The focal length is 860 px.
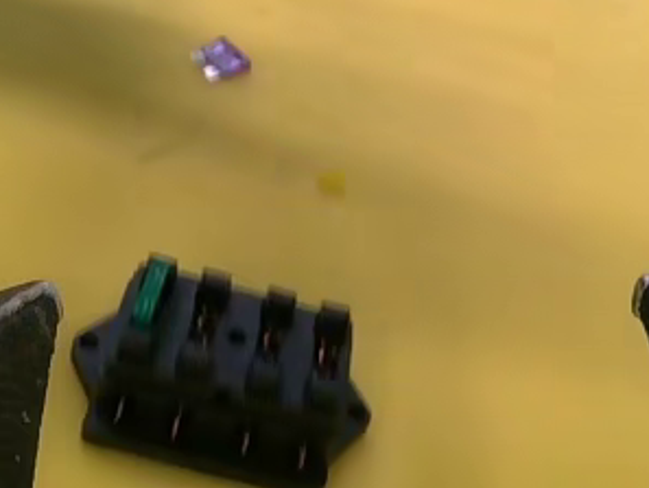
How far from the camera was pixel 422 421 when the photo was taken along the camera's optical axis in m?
0.25

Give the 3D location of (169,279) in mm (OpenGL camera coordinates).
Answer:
(-40, -9, -218)

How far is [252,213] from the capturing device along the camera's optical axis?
0.29 metres

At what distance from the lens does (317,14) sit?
382 mm

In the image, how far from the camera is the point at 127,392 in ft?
0.70

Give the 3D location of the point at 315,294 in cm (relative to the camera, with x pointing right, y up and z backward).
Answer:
(-0.3, -1.6, -27.1)

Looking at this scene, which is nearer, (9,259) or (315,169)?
(9,259)

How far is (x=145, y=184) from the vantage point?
28.4 cm

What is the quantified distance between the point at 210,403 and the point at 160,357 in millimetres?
17

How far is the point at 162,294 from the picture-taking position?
8.49 inches

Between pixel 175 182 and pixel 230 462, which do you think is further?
pixel 175 182

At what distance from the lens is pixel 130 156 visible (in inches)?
11.47

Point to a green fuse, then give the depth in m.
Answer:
(149, 296), 0.211 m

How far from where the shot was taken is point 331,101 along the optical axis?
0.34 metres

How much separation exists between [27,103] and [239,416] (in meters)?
0.15
